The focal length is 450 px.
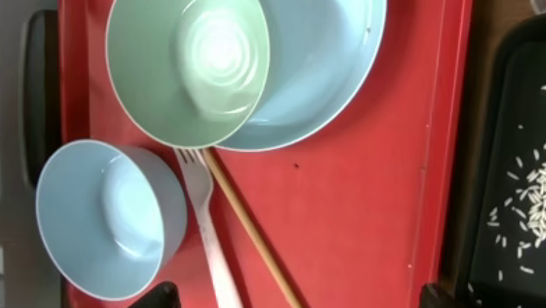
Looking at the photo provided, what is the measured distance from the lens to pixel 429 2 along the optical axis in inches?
10.12

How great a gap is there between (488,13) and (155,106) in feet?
0.712

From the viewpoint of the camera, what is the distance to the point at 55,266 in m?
0.420

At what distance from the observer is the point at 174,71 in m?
0.326

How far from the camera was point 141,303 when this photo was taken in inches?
3.19

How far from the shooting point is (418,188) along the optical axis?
27.8 cm

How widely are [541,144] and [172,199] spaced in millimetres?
239

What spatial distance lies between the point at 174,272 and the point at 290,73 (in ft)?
0.613

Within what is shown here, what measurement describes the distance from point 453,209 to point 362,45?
4.53 inches

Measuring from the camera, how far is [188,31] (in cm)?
32.0

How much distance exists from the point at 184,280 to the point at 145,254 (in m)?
0.039

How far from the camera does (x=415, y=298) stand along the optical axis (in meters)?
0.287

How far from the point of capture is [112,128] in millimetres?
371

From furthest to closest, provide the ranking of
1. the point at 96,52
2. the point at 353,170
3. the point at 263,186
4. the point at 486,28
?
1. the point at 96,52
2. the point at 263,186
3. the point at 353,170
4. the point at 486,28

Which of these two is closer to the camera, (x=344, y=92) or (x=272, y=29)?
(x=344, y=92)

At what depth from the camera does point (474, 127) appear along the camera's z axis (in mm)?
260

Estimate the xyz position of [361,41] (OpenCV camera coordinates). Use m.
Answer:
(0.054, -0.069, 0.270)

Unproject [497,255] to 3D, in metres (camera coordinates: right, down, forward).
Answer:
(0.136, 0.062, 0.267)

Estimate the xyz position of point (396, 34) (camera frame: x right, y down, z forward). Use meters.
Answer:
(0.075, -0.073, 0.268)

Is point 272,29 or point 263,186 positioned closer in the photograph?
point 272,29

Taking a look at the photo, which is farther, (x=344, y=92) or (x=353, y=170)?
(x=353, y=170)

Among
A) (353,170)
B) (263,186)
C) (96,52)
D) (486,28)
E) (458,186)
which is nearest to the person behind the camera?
(486,28)

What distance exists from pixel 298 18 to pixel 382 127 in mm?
88
